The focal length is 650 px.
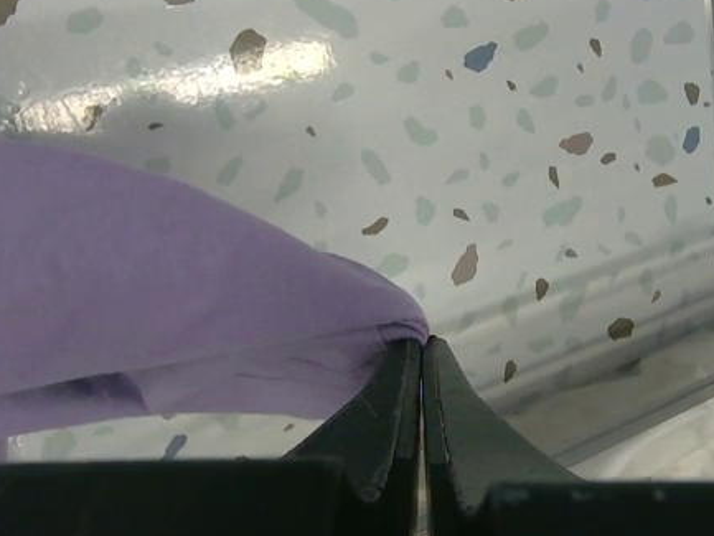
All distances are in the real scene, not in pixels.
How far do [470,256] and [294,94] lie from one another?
0.119 meters

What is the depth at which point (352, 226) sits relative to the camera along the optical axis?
12.20 inches

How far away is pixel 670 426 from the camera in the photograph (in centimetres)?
28.6

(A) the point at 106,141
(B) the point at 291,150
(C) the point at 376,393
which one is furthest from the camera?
(B) the point at 291,150

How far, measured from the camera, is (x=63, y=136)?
0.268 metres

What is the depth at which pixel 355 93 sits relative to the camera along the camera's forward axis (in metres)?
0.298

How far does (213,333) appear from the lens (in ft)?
0.581

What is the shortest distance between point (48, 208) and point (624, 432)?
0.230m

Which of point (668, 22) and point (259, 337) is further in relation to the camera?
point (668, 22)

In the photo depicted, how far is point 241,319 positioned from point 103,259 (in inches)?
1.58

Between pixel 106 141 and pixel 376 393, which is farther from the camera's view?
pixel 106 141

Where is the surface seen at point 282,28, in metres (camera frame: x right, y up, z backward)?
(-0.031, 0.102, -0.283)

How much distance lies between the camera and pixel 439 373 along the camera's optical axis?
11.8 centimetres

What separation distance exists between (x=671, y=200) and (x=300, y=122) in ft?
0.730

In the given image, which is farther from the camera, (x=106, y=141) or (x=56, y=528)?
(x=106, y=141)

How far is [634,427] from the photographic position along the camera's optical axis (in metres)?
0.268

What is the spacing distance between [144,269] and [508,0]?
0.226 m

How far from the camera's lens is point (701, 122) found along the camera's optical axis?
1.182 ft

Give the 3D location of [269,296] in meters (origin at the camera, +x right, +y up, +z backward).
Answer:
(-0.023, -0.007, -0.175)

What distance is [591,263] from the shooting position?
355mm

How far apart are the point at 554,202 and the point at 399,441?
0.278 m

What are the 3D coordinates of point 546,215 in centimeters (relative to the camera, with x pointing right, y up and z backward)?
(10.2, 2.8, -34.0)

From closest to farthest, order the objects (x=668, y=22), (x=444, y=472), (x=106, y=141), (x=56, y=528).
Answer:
(x=56, y=528)
(x=444, y=472)
(x=106, y=141)
(x=668, y=22)
